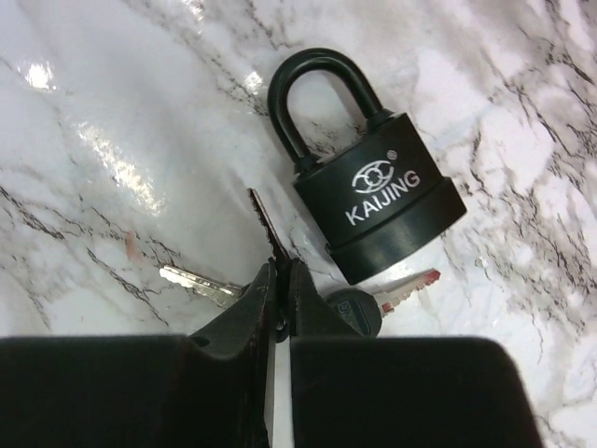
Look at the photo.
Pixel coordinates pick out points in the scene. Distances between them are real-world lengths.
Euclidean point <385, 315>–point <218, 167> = 105 millimetres
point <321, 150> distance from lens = 159 millimetres
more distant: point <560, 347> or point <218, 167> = Point <560, 347>
